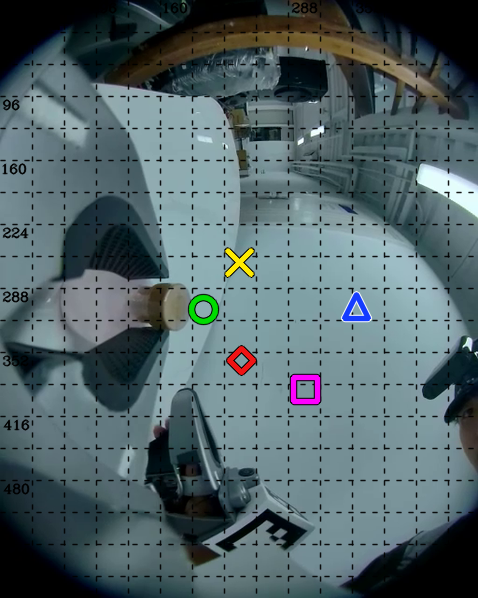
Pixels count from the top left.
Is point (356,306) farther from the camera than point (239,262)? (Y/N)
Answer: N.
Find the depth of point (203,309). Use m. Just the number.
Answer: 0.356
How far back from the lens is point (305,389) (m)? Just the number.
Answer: 0.283
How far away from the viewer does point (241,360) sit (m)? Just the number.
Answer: 0.345
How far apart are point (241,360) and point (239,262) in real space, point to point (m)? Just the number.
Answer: 0.398
